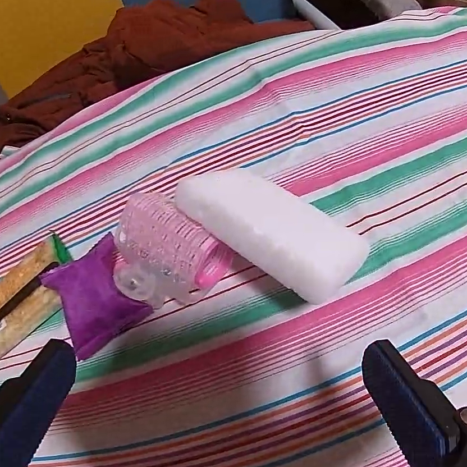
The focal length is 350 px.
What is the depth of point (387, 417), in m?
0.087
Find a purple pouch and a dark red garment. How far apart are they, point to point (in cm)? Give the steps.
Purple pouch: pixel (99, 311), depth ≈ 18.4 cm
Dark red garment: pixel (158, 37), depth ≈ 30.5 cm
Offset across the image ≈ 24.6 cm
Depth offset = 30.5 − 18.4 = 12.1 cm
Distance = √(offset across the image² + depth offset²) = √(24.6² + 12.1²) = 27.4 cm
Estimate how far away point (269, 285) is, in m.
0.191
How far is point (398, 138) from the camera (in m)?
0.210
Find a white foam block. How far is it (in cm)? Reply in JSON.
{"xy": [296, 243], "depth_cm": 15.4}
